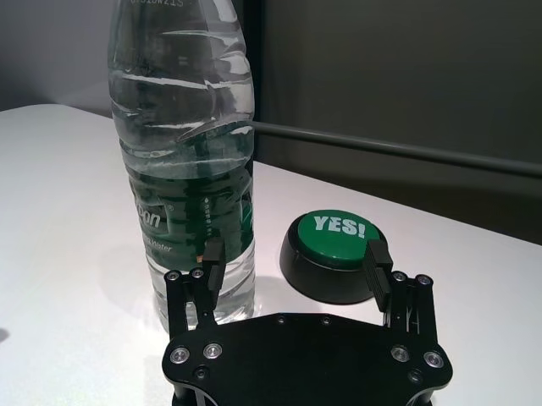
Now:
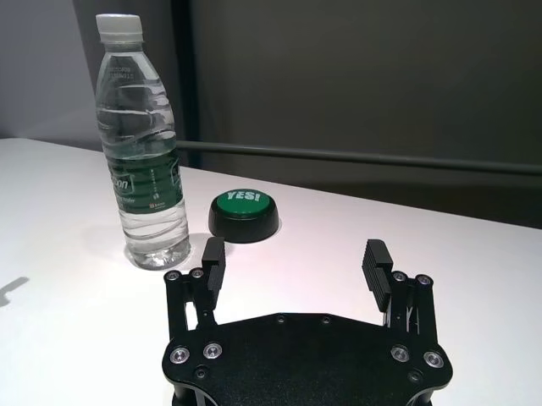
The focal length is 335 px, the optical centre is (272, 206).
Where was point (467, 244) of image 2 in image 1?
out of view
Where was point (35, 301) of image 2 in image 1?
out of view
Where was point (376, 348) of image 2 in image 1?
on the gripper
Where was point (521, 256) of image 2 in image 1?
out of view
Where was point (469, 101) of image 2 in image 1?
out of view
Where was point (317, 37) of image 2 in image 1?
out of view
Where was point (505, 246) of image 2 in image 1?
out of view
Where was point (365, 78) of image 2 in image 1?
[473, 24]
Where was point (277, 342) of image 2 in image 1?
on the gripper
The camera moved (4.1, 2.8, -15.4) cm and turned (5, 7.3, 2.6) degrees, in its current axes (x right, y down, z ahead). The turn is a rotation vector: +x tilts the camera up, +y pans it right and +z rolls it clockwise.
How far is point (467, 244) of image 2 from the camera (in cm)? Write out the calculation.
In image 1: out of view, so can't triangulate
Depth by eye ≈ 45.5 cm
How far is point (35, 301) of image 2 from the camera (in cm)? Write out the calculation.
In image 1: out of view, so can't triangulate
Depth by eye ≈ 31.7 cm
